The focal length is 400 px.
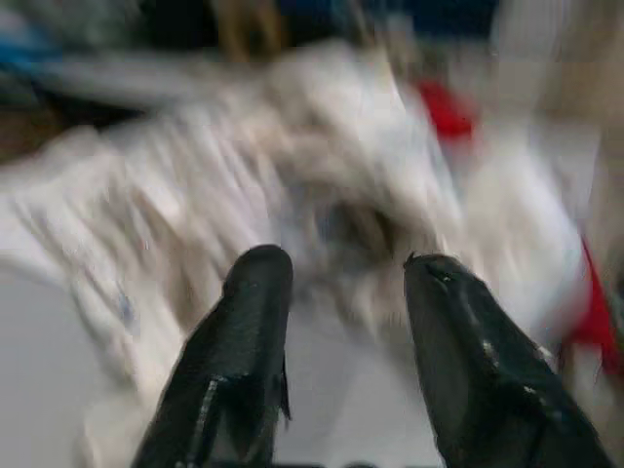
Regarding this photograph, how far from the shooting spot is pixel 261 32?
846mm

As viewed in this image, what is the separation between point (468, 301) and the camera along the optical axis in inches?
2.81

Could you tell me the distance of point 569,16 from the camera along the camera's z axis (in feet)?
2.873

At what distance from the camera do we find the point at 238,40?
842mm

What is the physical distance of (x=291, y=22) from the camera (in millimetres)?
838

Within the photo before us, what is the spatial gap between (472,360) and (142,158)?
1.284ft

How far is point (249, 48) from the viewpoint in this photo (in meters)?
0.855

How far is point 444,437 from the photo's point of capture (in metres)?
0.073

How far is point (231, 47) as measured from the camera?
852 mm

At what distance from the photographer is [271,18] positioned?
32.73 inches

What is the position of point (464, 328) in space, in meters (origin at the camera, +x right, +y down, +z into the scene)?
(0.026, 0.016, 0.067)

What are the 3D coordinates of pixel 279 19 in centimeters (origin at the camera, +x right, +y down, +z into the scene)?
(-7.1, -45.7, 83.6)

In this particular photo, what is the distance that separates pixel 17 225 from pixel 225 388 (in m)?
0.470

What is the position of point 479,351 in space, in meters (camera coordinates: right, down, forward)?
(0.027, 0.019, 0.063)
